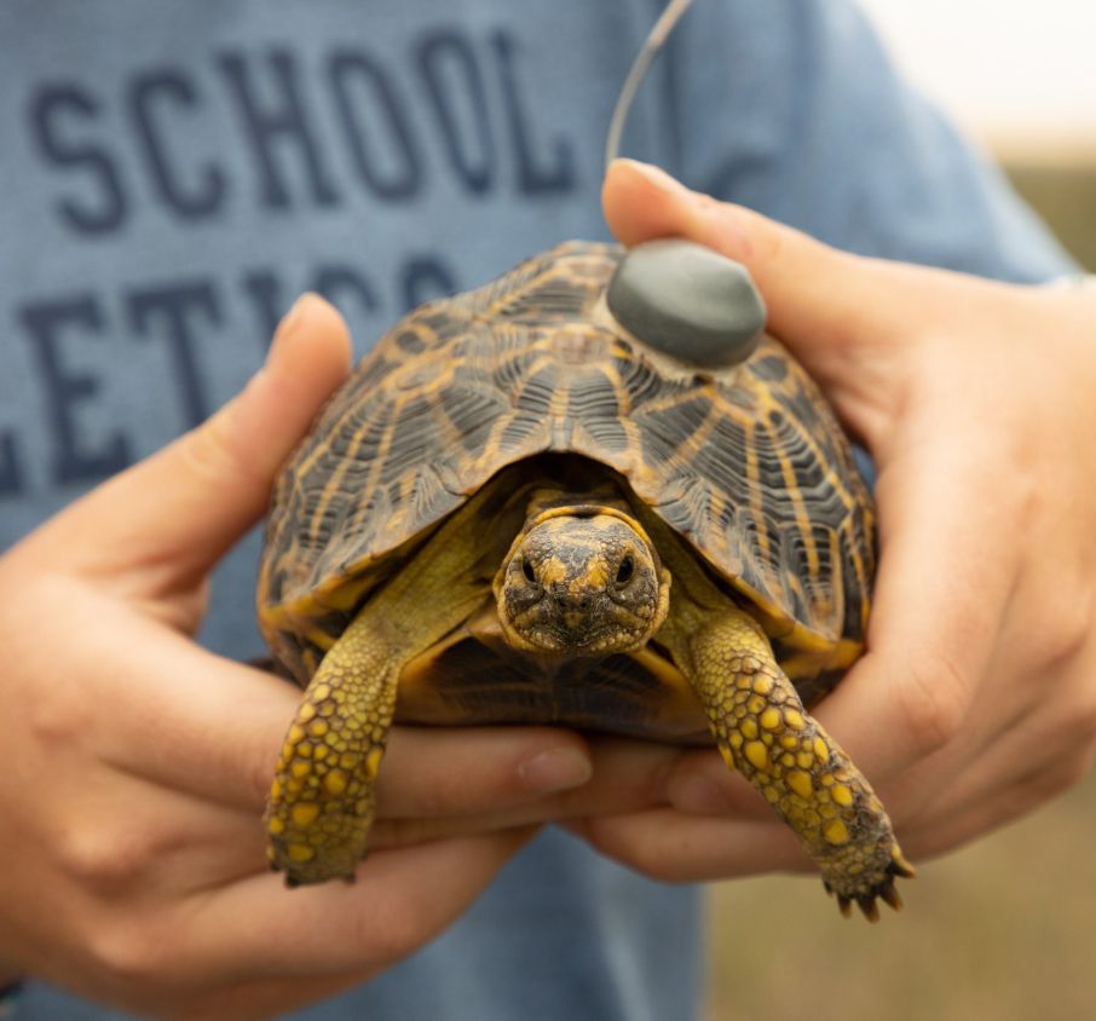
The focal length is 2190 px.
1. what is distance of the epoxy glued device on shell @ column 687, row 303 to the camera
373mm
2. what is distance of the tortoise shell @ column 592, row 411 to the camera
367mm
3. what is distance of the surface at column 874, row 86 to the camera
501mm
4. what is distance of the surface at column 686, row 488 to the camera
367mm
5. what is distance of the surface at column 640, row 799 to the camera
401mm
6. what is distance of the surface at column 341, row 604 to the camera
377mm
